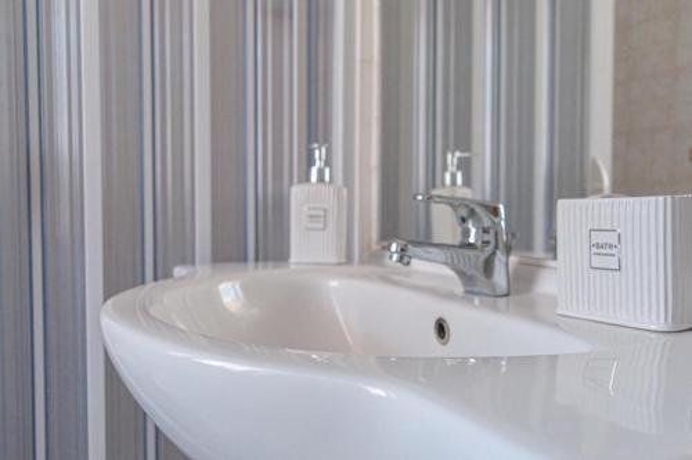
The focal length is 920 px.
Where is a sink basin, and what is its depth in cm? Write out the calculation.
Position in the image: (354, 313)
Edge pixels: (147, 301), (587, 347)
Span in pixels = √((587 - 147)² + (347 - 301)²) = 442 px
Physical span ≈ 52.6 cm
Distance from the camera = focal length · physical span / span in pixels = 920 · 52.6 / 442 = 109.5 cm
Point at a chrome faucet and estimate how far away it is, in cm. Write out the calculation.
Position in the image: (471, 248)
Edge pixels: (390, 241), (508, 258)
Span in pixels = √((508 - 390)² + (258 - 241)²) = 119 px
Physical span ≈ 12.9 cm
Distance from the camera = focal length · physical span / span in pixels = 920 · 12.9 / 119 = 99.7 cm
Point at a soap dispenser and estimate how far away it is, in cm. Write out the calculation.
Position in the image: (319, 215)
Edge pixels: (317, 262), (319, 144)
Span in pixels = √((319 - 317)² + (262 - 144)²) = 118 px
Physical span ≈ 16.9 cm
Distance from the camera = focal length · physical span / span in pixels = 920 · 16.9 / 118 = 131.8 cm
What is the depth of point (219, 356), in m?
0.657
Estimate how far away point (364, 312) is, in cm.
112.1
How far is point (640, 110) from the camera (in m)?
0.936
